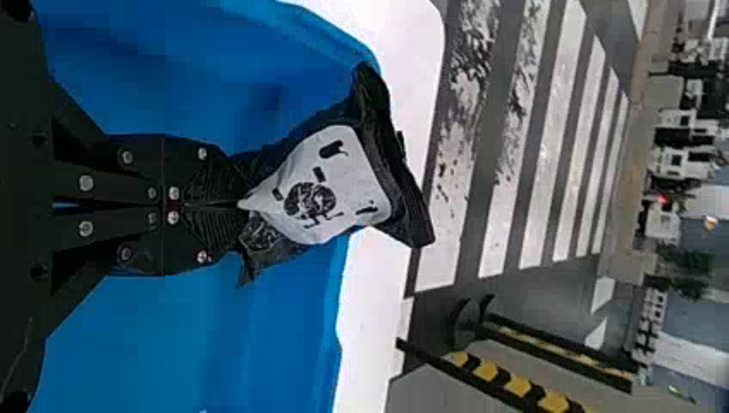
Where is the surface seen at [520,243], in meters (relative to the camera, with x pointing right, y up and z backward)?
(1.215, -0.301, -2.908)

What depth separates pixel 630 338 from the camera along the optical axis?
9.859 metres

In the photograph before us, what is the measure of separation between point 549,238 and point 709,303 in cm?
884.1

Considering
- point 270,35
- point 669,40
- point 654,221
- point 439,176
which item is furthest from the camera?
point 654,221

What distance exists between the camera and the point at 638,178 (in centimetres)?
603.1

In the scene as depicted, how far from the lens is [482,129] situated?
7.025 feet

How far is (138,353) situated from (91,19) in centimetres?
19.9

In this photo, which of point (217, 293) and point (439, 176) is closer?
point (217, 293)

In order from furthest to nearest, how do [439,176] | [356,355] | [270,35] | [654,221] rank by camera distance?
1. [654,221]
2. [439,176]
3. [356,355]
4. [270,35]

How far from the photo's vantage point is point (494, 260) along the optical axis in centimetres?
258.1

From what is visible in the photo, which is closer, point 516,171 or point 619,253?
point 516,171

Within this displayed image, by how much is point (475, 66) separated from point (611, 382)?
173.1 cm

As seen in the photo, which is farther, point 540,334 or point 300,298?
point 540,334

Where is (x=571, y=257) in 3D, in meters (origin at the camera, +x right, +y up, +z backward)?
(2.365, -0.597, -4.234)

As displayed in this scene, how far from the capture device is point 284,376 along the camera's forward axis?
27.0 cm

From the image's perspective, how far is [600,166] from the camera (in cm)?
460.1

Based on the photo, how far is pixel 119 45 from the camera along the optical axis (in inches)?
8.19

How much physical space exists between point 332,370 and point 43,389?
0.168 m

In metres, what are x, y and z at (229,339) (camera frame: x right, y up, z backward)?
(-0.103, -0.103, -0.282)

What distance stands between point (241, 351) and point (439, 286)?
1.887 metres

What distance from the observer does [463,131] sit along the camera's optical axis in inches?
78.39

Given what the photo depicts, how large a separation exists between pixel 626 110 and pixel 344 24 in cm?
630.9

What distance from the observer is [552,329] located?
13.479 feet
